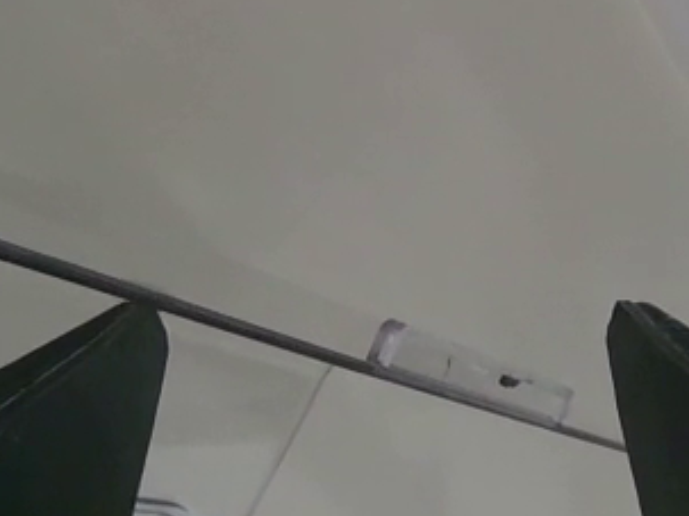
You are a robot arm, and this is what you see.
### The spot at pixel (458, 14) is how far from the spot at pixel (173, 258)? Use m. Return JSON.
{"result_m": 0.227}

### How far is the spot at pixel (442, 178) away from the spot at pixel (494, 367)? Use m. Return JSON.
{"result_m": 0.124}

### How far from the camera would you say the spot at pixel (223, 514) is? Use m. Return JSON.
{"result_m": 0.649}

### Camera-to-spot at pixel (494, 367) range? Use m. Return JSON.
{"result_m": 0.517}

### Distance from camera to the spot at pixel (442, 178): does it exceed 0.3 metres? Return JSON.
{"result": true}

